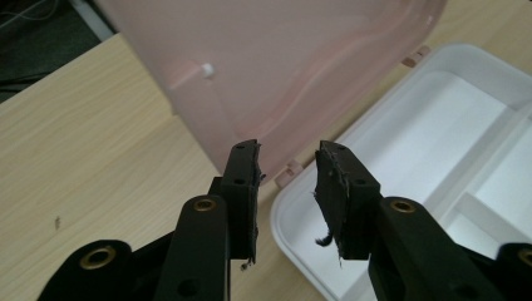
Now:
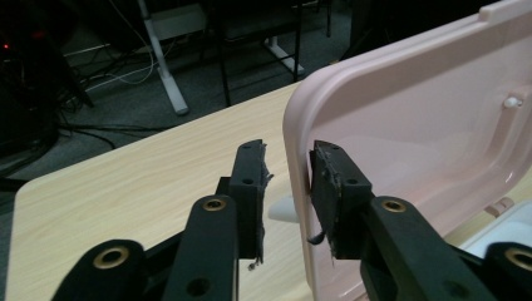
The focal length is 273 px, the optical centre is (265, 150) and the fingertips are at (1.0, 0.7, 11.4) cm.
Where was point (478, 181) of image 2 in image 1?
[398, 34]
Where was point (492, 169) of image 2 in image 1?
[409, 18]
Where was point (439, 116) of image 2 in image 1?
out of view
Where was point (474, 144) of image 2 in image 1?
out of view
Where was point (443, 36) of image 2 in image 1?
out of view
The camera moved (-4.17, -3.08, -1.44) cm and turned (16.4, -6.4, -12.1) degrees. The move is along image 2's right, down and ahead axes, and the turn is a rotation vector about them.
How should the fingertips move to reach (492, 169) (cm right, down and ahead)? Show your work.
In image 1: (409, 18)
Lens distortion: small
Corrected for the turn = (409, 18) rotated by (-16.4, 6.4, 12.1) degrees = (454, 133)
Shift in x = 454 - 492 = -38 px
Pixels from centre = 454 - 265 = 189 px
Depth = (focal length · move right - pixels from centre · move ahead) / shift = (273 · (-4.17) - 189 · (-1.44)) / (-38) = (-1138.41 - (-272.16)) / (-38) = -866.25 / (-38) = 22.8 cm
Right of the camera = (x - centre x) · depth / focal length = (492 - 265) · 22.8 / 273 = 19.0 cm
Down from the camera = (y - centre y) · depth / focal length = (169 - 150) · 22.8 / 273 = 1.6 cm
From the fingertips = (right, down, depth) - fingertips = (19.0, 1.6, 22.8) - (1.0, 0.7, 11.4) = (18.0, 0.9, 11.4) cm
Would closing now pinch that exact spot? no
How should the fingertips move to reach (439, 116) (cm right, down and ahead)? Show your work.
In image 1: out of view, so can't triangulate
Depth by eye ≈ 18.6 cm
Right of the camera = (x - centre x) · depth / focal length = (439 - 265) · 18.6 / 273 = 11.9 cm
Down from the camera = (y - centre y) · depth / focal length = (116 - 150) · 18.6 / 273 = -2.3 cm
From the fingertips = (right, down, depth) - fingertips = (11.9, -2.3, 18.6) - (1.0, 0.7, 11.4) = (10.9, -3.0, 7.2) cm
Would closing now pinch that exact spot? no
